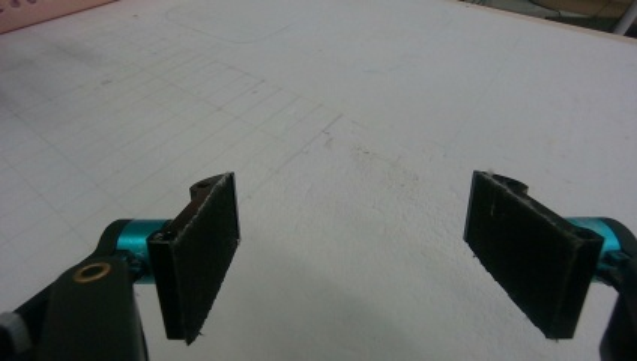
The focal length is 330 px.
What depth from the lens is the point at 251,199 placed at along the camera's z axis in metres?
0.184

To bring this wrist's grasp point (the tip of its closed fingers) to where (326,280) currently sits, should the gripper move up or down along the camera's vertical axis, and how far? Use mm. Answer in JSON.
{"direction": "down", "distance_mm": 40}

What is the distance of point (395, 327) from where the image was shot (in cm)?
13.7

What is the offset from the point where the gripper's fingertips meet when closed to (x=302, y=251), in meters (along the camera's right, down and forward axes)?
(-0.016, 0.029, 0.049)

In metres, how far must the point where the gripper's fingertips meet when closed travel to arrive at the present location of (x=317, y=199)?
0.072

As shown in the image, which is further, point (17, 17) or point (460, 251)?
point (17, 17)

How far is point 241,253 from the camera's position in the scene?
16.1 centimetres

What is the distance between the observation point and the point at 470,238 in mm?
102

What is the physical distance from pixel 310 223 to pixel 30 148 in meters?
0.197

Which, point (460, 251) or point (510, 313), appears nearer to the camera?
point (510, 313)

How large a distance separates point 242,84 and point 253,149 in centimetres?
8.1

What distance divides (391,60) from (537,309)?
10.12 inches

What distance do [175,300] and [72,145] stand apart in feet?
0.675

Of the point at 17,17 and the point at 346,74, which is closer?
the point at 346,74

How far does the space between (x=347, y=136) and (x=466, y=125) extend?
0.085m

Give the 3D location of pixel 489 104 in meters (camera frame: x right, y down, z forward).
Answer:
(0.129, -0.057, 0.245)

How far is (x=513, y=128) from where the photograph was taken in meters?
0.226

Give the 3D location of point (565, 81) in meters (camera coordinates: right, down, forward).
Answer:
(0.204, -0.081, 0.267)

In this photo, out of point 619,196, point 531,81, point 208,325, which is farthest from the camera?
point 531,81

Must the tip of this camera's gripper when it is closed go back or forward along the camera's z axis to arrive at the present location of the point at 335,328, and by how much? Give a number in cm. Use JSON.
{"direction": "forward", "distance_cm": 2.4}

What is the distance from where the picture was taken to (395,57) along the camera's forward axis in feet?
0.969

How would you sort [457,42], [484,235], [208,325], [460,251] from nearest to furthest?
[484,235] → [208,325] → [460,251] → [457,42]

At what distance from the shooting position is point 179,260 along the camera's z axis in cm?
6.8

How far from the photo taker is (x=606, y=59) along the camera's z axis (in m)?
0.292

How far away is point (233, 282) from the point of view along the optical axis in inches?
5.94

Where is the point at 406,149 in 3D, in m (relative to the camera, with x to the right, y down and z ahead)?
(0.057, -0.020, 0.211)

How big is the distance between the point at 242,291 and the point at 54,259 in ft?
0.318
